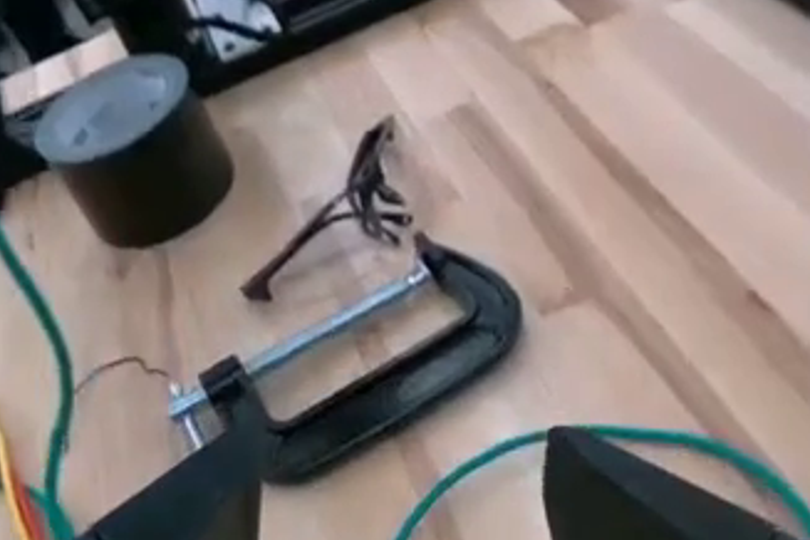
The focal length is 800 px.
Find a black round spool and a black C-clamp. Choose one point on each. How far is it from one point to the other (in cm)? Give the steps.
Black round spool: at (130, 144), depth ≈ 46.2 cm
Black C-clamp: at (400, 390), depth ≈ 37.0 cm
Offset across the image ≈ 20.0 cm
Depth offset = 46.2 − 37.0 = 9.2 cm
Distance = √(offset across the image² + depth offset²) = √(20.0² + 9.2²) = 22.0 cm
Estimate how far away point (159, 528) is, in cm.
7.3
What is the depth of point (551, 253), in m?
0.41
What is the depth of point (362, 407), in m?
0.37
